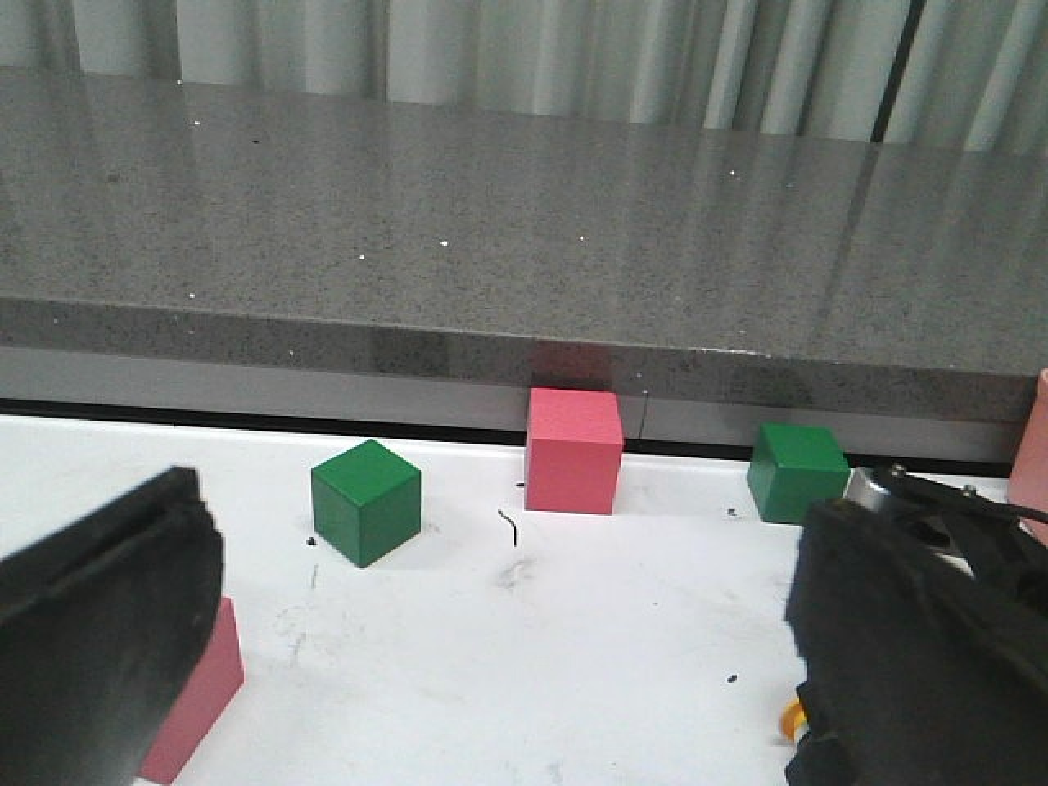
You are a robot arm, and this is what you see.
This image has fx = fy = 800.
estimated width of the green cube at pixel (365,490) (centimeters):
7
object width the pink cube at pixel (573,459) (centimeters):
6
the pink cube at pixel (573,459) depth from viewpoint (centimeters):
51
